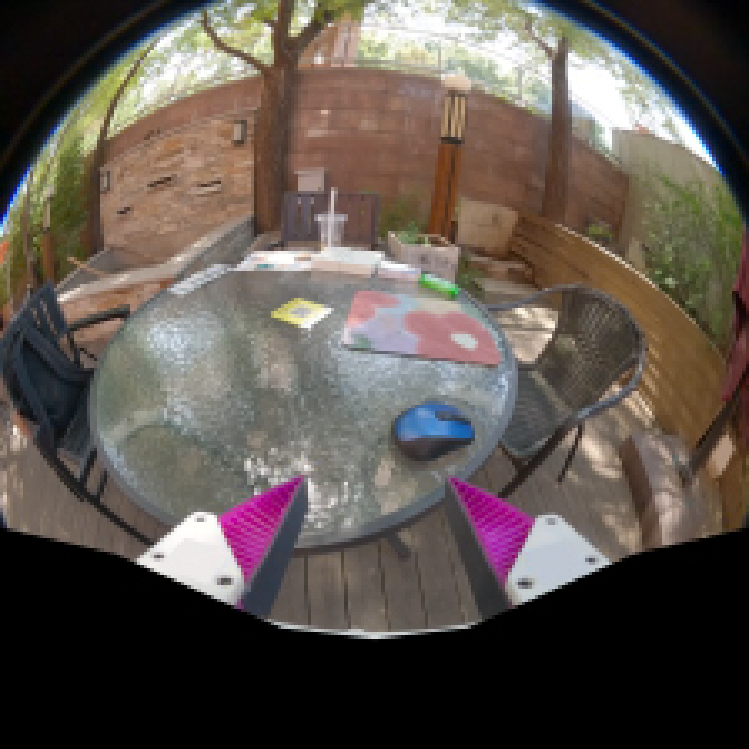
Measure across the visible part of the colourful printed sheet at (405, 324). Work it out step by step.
Physical size ≈ 25.6 cm
Edge pixels: (348, 317), (491, 336)
Size in the image = sqrt((491 - 348)^2 + (336 - 317)^2) = 144 px
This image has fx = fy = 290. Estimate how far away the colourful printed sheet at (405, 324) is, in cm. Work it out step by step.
Distance = focal length * physical size / size in the image = 290 * 25.6 / 144 = 51.6 cm
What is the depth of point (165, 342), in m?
0.410
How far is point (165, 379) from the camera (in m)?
0.346
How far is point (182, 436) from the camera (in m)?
0.280
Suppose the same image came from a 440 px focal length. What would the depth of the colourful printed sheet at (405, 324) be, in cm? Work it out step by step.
Distance = focal length * physical size / size in the image = 440 * 25.6 / 144 = 78.2 cm
